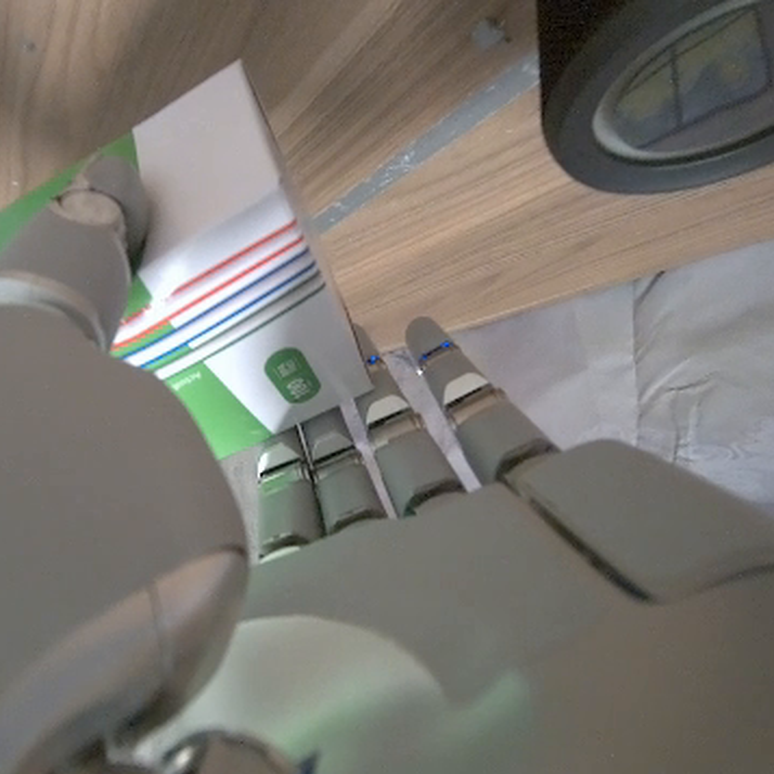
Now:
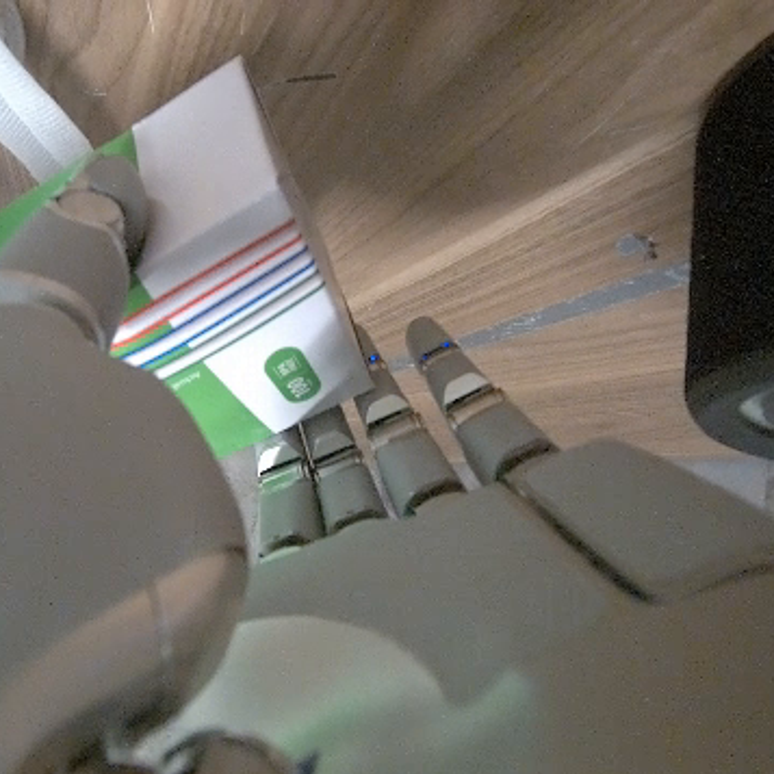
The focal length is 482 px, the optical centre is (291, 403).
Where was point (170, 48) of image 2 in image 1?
out of view
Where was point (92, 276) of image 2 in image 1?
moved
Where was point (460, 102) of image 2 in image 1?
out of view
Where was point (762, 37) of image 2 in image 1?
out of view
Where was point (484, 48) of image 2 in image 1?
out of view
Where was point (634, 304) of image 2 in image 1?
[499, 117]
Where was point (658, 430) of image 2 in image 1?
[540, 270]
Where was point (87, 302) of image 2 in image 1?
moved
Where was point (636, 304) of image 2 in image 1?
[501, 116]
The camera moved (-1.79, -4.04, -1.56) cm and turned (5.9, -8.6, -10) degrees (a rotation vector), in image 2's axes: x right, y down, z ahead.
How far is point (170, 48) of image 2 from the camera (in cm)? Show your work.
In image 1: out of view, so can't triangulate
Depth ≈ 20.3 cm
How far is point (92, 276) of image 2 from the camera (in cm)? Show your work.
In image 1: it moved, so can't triangulate
Depth ≈ 8.0 cm
